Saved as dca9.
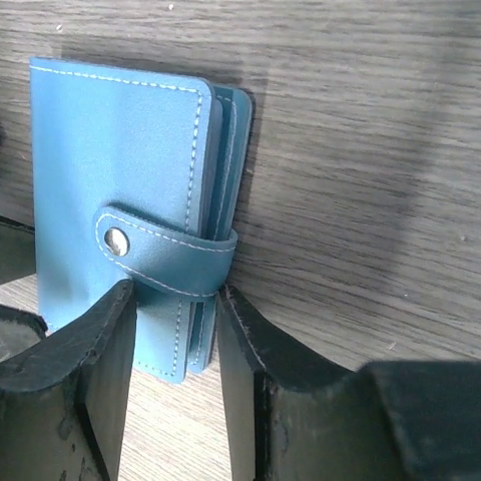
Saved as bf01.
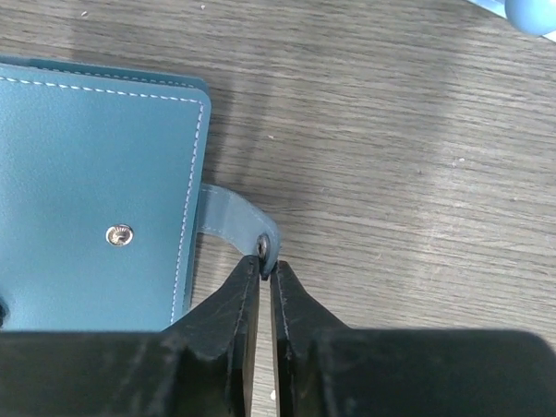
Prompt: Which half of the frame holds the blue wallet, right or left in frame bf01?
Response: Left.

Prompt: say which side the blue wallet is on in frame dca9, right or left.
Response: Left.

